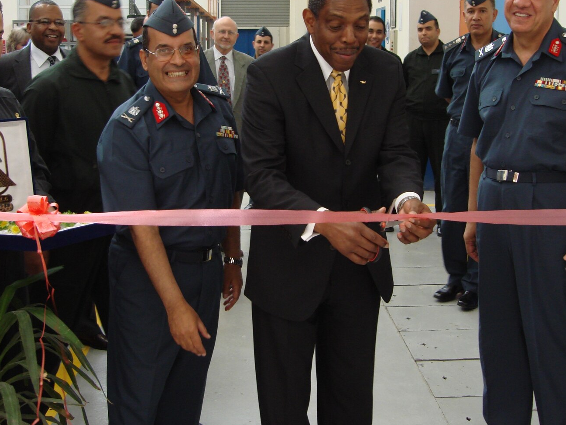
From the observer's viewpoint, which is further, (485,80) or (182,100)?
(485,80)

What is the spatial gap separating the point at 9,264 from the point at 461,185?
2712 mm

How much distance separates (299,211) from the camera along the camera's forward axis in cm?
179

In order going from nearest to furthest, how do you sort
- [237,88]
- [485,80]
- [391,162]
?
[391,162], [485,80], [237,88]

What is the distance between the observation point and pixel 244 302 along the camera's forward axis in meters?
4.38

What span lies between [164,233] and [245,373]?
148cm

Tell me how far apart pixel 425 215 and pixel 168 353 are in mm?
874

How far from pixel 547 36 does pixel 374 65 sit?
0.71 meters

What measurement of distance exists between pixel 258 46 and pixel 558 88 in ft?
19.0

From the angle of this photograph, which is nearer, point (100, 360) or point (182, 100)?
point (182, 100)

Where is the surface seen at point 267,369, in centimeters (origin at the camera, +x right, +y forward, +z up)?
(-4, 200, -44)

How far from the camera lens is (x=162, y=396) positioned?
87.7 inches

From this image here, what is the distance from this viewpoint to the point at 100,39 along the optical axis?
2.74m

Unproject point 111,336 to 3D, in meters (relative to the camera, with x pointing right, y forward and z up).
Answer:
(-0.52, 2.17, -0.37)

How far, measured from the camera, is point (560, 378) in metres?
2.34

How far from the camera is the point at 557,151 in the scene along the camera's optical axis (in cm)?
229

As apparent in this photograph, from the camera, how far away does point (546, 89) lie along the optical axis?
7.54ft

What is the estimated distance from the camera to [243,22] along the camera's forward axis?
626 inches

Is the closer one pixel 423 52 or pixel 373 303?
pixel 373 303

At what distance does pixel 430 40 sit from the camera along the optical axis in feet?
18.4

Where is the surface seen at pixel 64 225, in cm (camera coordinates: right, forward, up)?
(-63, 207, -4)

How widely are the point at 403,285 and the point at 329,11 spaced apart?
310cm

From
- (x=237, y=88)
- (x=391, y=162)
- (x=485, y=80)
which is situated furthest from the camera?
(x=237, y=88)
